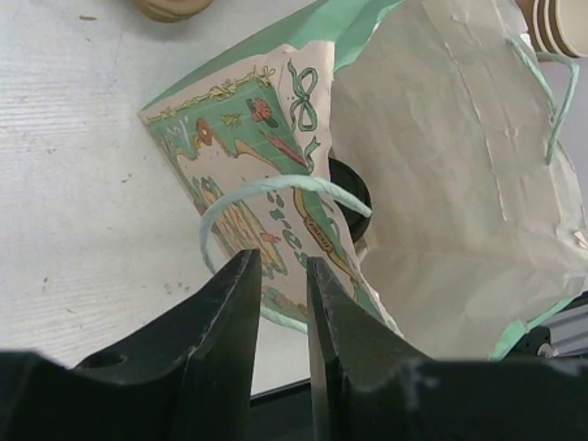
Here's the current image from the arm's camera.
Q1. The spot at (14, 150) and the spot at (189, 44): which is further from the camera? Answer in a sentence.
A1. Looking at the spot at (14, 150) and the spot at (189, 44), the one further back is the spot at (189, 44).

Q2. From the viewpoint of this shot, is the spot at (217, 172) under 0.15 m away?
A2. nope

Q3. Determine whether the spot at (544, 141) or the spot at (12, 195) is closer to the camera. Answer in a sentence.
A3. Comparing the spot at (544, 141) and the spot at (12, 195), the smaller distance from the camera belongs to the spot at (544, 141).

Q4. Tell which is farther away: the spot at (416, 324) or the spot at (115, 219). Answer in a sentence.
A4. In terms of distance to the camera, between the spot at (416, 324) and the spot at (115, 219) the larger belongs to the spot at (115, 219).

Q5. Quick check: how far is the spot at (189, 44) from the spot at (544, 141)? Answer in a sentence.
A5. The real-world distance between the spot at (189, 44) and the spot at (544, 141) is approximately 0.300 m.

